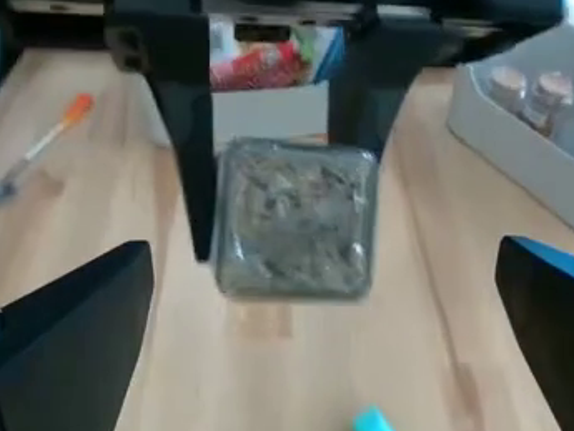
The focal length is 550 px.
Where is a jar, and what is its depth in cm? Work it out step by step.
Pixel: (293, 215)
Edges: (216, 215), (374, 226)
Size in pixels = sqrt((374 - 216)^2 + (226 - 215)^2) = 158 px
Real size ≈ 4.2 cm
Depth = focal length * real size / size in pixels = 550 * 4.2 / 158 = 14.6 cm
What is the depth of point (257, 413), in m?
0.31
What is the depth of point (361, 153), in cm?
14.8
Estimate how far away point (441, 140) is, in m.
0.50
